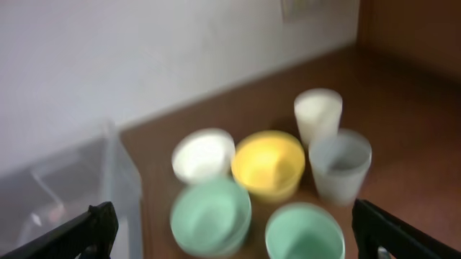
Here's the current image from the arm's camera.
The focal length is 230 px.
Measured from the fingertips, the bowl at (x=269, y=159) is 14 in away.
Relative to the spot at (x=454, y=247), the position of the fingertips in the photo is higher.
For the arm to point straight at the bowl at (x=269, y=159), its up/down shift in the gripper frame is 6 in down.
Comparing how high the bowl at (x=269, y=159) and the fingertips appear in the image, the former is higher.
